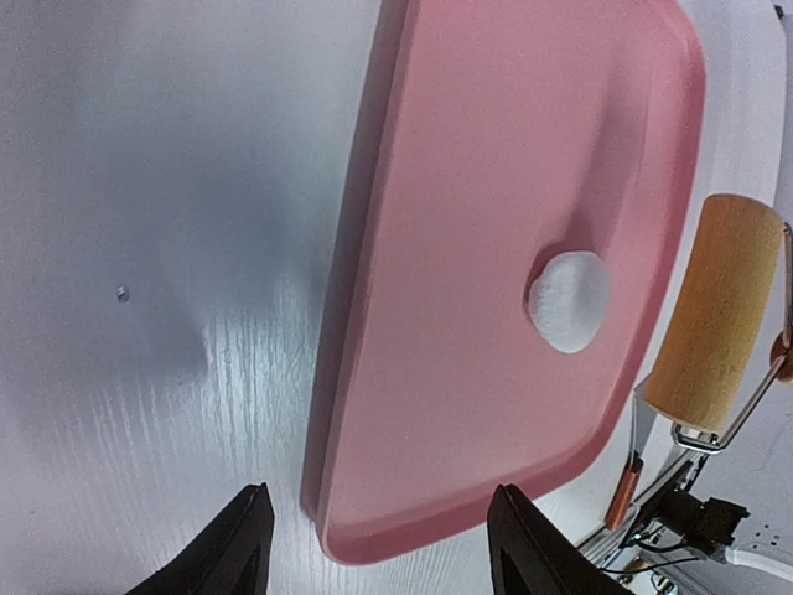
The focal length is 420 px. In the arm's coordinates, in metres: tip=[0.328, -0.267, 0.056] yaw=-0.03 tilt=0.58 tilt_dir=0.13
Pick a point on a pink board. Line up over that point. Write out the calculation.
Pink board: at (543, 124)
Where the gripper would land: (298, 395)
Gap right in the image: about 0.105 m
Gap up in the image: about 0.090 m
Image right, in the arm's axes = (cos(yaw), sin(yaw)) = (cos(-0.03), sin(-0.03)) = (1.000, -0.030)
Image up, in the arm's axes = (-sin(yaw), cos(yaw)) = (0.030, 1.000)
Move = gap right * image right + gap up * image up = 0.105 * (1.000, -0.030) + 0.090 * (0.030, 1.000) = (0.108, 0.087) m
Target = tip + move = (0.328, -0.267) + (0.108, 0.087) = (0.436, -0.180) m
Distance to move = sqrt(0.108^2 + 0.087^2) = 0.139 m
Lined up before the move (within 0.02 m)? 0.139 >= 0.02, so no
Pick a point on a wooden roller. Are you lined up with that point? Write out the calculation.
Wooden roller: at (711, 335)
Where the gripper would land: (298, 395)
Gap right in the image: about 0.129 m
Gap up in the image: about 0.019 m
Image right, in the arm's axes = (cos(yaw), sin(yaw)) = (cos(-0.03), sin(-0.03)) = (1.000, -0.030)
Image up, in the arm's axes = (-sin(yaw), cos(yaw)) = (0.030, 1.000)
Move = gap right * image right + gap up * image up = 0.129 * (1.000, -0.030) + 0.019 * (0.030, 1.000) = (0.130, 0.015) m
Target = tip + move = (0.328, -0.267) + (0.130, 0.015) = (0.458, -0.252) m
Distance to move = sqrt(0.130^2 + 0.015^2) = 0.131 m
Lined up (within 0.02 m)? 0.131 >= 0.02, so no
